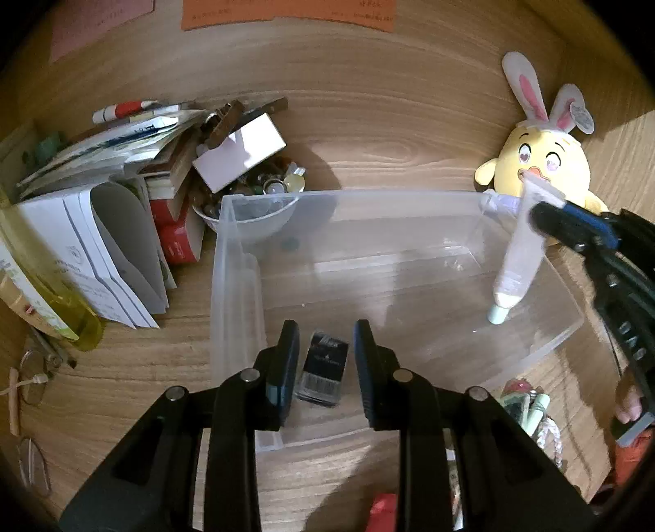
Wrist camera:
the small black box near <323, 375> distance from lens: 15.1 centimetres
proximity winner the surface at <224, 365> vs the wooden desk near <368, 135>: the surface at <224, 365>
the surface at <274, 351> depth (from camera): 9.4 centimetres
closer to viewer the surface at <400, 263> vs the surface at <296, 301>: the surface at <296, 301>
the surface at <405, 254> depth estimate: 24.6 centimetres
